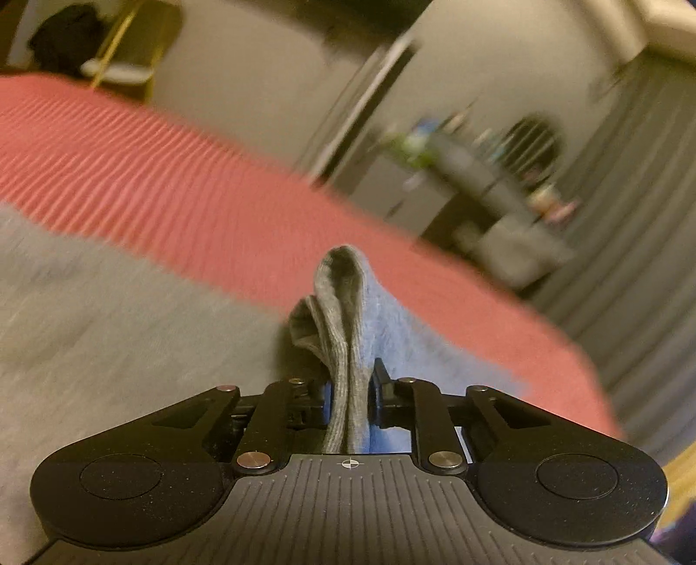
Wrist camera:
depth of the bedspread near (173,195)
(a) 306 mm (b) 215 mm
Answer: (a)
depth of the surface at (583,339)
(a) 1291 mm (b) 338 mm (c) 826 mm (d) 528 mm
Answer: (a)
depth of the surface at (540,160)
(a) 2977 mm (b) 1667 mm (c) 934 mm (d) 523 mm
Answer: (b)
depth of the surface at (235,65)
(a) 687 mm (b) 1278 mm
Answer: (b)
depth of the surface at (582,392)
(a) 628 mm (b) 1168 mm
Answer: (a)
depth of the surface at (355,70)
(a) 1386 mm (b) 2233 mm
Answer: (a)
